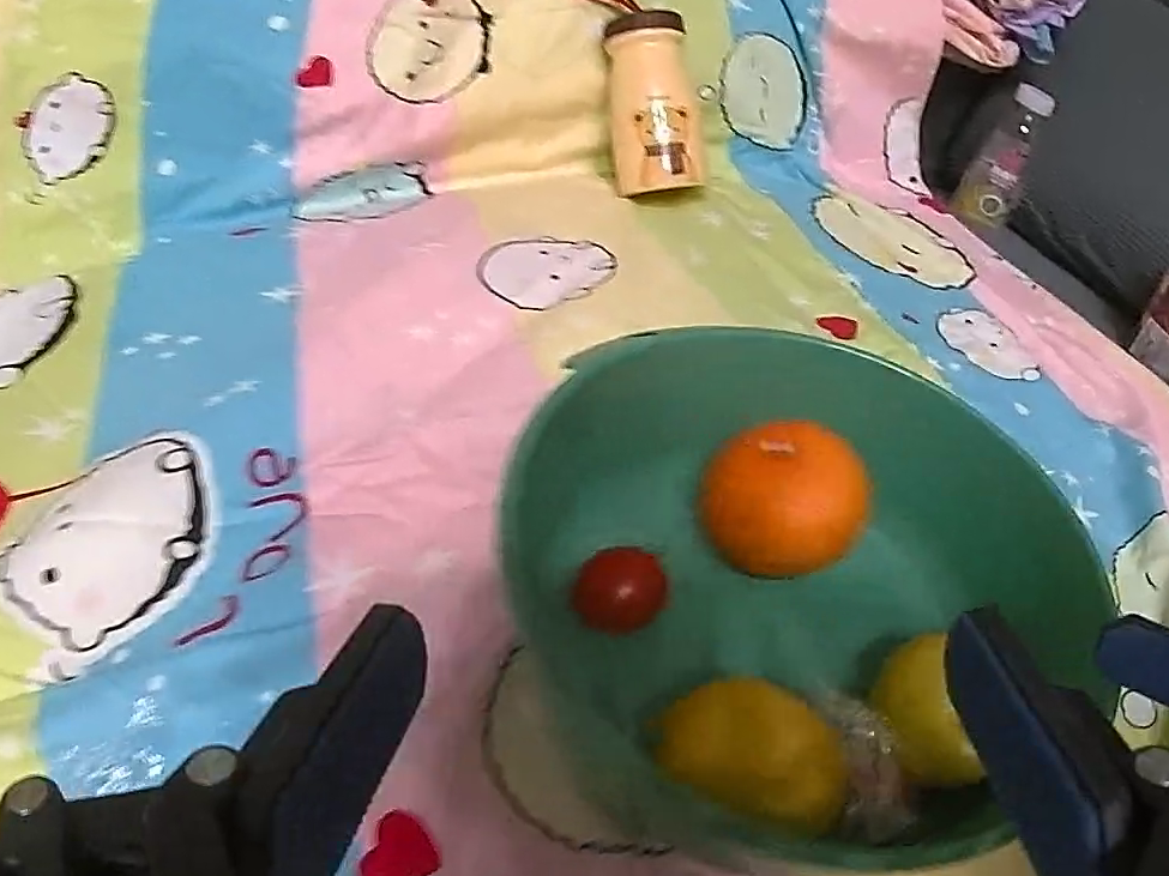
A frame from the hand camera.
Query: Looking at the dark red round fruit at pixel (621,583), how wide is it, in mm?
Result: approx. 33 mm
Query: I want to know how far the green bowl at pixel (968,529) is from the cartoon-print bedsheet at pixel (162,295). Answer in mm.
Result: approx. 456 mm
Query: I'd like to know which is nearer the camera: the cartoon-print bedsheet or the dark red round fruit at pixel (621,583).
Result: the dark red round fruit
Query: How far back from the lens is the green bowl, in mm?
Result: approx. 292 mm
